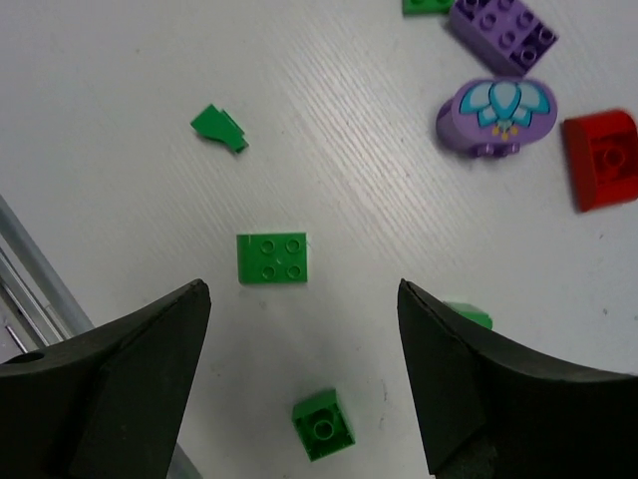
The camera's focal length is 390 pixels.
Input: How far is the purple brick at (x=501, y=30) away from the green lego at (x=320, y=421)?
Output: Approx. 27.0 cm.
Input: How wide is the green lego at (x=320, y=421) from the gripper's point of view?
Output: Approx. 3.2 cm.
